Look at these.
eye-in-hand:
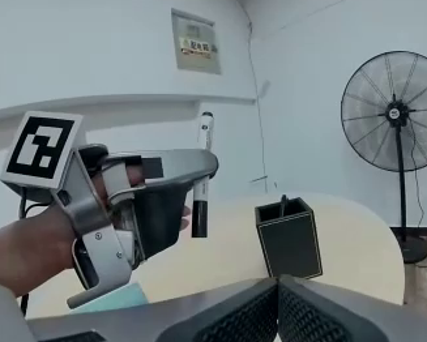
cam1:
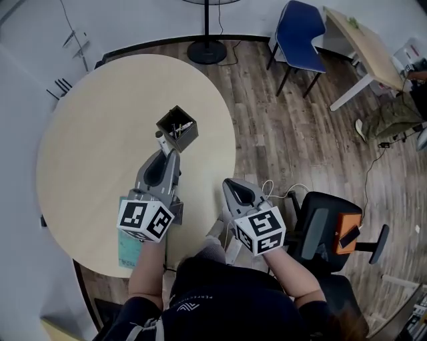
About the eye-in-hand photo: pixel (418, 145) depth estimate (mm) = 762
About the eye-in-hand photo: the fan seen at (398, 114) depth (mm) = 807
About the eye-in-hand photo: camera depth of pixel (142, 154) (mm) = 170
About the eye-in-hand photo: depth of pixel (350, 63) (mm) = 1206
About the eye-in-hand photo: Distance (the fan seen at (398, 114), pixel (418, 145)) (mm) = 239
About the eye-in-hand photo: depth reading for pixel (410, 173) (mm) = 982
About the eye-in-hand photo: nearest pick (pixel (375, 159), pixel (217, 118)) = pixel (375, 159)
